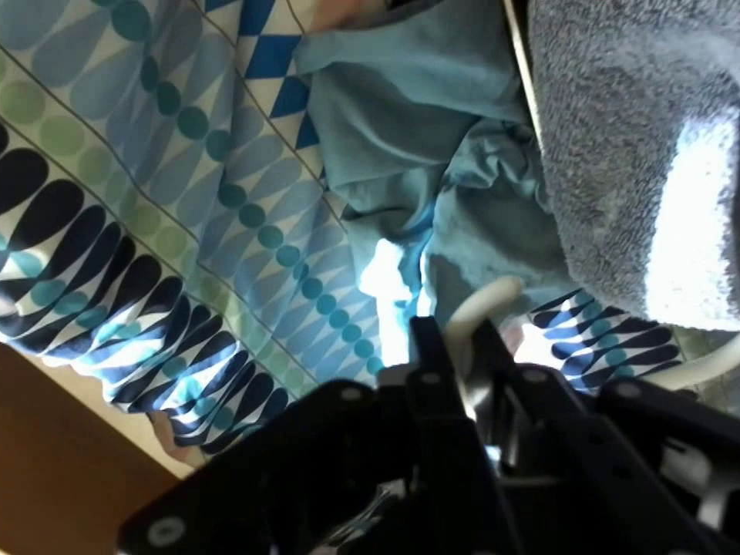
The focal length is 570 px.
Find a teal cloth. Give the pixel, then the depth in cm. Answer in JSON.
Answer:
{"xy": [409, 116], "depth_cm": 33.3}

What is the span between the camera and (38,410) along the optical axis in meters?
0.434

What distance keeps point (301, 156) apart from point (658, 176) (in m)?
0.196

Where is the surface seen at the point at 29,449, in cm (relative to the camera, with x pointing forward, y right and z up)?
(40.9, -25.2, -12.7)

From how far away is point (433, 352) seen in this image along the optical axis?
143 mm

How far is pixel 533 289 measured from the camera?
0.419 meters

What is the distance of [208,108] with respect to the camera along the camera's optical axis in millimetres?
307

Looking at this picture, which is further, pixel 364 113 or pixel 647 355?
pixel 647 355

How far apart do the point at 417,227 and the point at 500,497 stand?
30.7 cm

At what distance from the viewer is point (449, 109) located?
337 millimetres

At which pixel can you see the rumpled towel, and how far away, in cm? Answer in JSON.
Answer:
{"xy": [625, 155], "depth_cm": 29.6}

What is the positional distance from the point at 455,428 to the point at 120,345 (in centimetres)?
29.5

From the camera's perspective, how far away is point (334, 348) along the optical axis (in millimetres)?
449

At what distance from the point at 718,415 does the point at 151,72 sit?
276 millimetres

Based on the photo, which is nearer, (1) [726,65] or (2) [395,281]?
(1) [726,65]

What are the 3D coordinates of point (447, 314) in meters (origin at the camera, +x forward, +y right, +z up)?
(0.407, 0.055, -0.026)

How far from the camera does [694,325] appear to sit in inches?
12.18

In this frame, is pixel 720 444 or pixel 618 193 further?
pixel 618 193

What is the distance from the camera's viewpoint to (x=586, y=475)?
3.53 inches
